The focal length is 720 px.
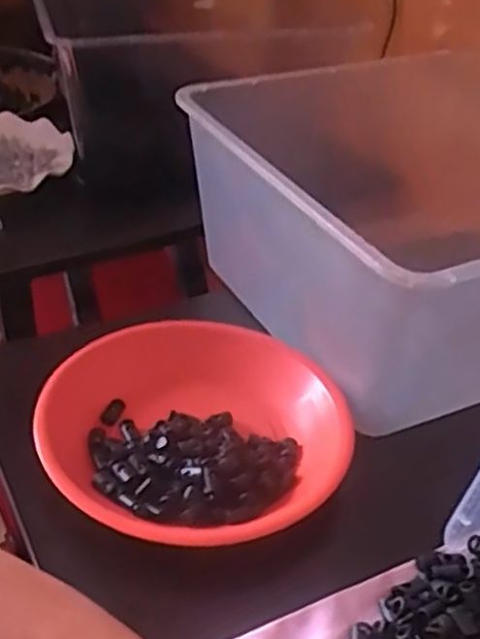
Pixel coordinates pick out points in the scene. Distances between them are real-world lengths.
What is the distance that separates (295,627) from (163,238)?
1.374 feet

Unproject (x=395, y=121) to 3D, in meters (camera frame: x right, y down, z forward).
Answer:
(0.150, -0.192, 0.761)

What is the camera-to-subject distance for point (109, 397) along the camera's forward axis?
484 mm

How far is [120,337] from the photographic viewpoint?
1.697 feet

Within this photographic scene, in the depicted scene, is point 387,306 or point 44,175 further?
point 44,175

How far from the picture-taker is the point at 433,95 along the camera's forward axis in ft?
2.434

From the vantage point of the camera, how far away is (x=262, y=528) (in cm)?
39.4

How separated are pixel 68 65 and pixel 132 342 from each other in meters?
0.298

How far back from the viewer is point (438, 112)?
2.469ft

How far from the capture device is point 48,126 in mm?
808

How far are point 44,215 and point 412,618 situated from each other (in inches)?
20.96

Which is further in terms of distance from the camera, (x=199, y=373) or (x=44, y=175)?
(x=44, y=175)

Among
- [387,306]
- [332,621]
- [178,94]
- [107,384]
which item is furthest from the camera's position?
[178,94]

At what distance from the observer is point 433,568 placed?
0.384m

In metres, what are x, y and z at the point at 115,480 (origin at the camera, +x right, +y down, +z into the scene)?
(-0.073, 0.095, 0.415)

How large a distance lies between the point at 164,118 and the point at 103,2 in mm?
373

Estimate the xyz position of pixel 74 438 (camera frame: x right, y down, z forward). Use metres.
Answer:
(-0.105, 0.075, 0.445)

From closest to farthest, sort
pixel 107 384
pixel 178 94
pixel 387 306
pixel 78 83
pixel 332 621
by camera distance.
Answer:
1. pixel 332 621
2. pixel 387 306
3. pixel 107 384
4. pixel 178 94
5. pixel 78 83

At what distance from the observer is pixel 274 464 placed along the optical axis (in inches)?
17.46

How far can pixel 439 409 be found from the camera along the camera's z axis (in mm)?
493

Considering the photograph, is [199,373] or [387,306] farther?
[199,373]

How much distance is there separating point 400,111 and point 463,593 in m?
0.519

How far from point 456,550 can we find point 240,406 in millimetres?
165
